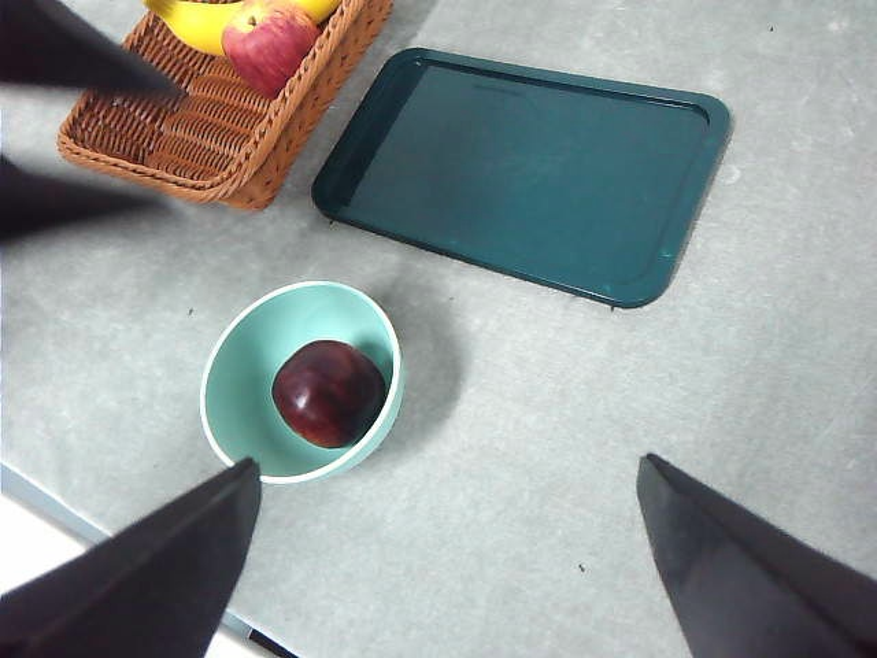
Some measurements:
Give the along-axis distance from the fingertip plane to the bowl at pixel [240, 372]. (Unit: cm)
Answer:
about 23.9 cm
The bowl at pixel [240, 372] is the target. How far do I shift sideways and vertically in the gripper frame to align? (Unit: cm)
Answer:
12.8 cm left and 9.1 cm down
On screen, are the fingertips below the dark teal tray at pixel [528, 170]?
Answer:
yes
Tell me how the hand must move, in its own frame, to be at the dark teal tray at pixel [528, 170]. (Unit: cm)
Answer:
5.5 cm right, 1.8 cm up and 33.7 cm forward
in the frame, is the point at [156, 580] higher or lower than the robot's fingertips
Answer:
lower
